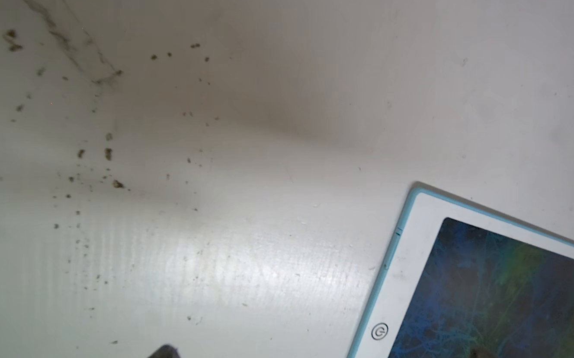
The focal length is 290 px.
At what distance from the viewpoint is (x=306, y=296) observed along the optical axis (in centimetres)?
17.5

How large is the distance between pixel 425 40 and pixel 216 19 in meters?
0.110

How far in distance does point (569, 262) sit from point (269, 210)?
0.843 feet

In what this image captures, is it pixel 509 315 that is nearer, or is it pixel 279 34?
pixel 279 34

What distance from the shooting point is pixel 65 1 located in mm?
132

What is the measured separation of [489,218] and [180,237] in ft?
0.659

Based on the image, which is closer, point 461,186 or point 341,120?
point 341,120

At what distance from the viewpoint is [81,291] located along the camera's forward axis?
15.3cm

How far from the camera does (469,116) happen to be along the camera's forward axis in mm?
172

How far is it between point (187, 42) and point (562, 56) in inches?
9.05

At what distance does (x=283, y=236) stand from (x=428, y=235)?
9.7 centimetres

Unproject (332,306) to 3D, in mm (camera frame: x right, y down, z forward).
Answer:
(30, 77, 180)

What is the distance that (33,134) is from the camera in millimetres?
139

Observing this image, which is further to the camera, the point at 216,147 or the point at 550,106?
the point at 550,106

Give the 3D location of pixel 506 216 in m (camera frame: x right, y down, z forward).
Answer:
(0.161, 0.025, 0.192)

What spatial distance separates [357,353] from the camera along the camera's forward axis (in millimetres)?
191

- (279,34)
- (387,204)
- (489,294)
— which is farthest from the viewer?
(489,294)

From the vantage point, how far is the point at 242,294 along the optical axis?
0.550ft

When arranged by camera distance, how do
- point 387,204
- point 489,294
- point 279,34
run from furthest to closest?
point 489,294
point 387,204
point 279,34

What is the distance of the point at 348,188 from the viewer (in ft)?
0.547

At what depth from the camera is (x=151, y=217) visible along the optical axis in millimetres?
152

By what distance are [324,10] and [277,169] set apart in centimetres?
7.8

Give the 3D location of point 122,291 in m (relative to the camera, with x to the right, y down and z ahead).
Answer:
(-0.082, 0.054, 0.156)
